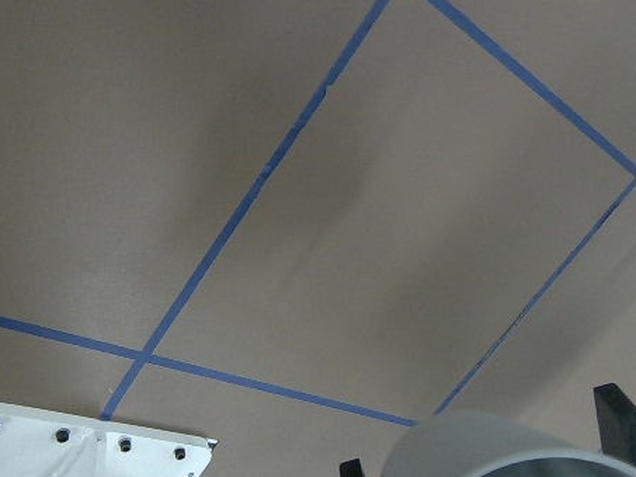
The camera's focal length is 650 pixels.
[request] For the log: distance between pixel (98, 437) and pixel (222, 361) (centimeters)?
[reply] About 13.1 centimeters.
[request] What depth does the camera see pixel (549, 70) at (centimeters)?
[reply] About 59.1 centimeters.
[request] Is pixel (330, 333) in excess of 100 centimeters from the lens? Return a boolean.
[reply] False
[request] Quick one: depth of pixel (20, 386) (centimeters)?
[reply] About 56.2 centimeters.
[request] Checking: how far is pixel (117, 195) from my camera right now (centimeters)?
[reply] About 50.3 centimeters.
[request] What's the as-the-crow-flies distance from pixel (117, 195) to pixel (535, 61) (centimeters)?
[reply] About 37.7 centimeters.
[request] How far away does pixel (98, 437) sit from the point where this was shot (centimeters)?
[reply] About 61.0 centimeters.
